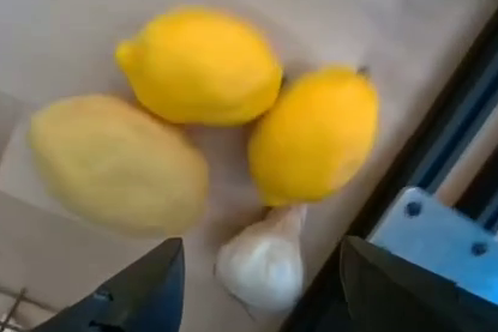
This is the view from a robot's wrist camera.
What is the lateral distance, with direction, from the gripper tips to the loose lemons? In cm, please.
left 2.1
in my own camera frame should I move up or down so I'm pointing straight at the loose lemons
up
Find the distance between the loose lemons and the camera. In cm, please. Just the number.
14.8
